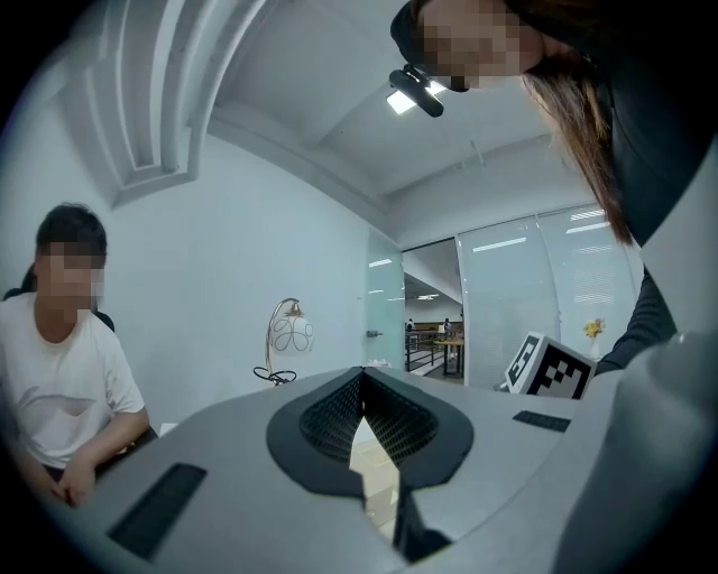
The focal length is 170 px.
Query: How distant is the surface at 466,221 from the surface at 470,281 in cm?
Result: Straight line: 87 centimetres.
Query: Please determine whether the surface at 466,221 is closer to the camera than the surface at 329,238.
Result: No.
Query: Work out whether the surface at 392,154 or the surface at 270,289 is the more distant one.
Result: The farther one is the surface at 392,154.
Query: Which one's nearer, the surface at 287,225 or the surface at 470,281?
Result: The surface at 287,225 is in front.
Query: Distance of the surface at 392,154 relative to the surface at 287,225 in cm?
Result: Just about 200 centimetres.
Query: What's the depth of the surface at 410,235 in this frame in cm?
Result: Roughly 267 centimetres from the viewpoint.
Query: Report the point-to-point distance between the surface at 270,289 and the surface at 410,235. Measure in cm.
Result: I'd say 227 centimetres.
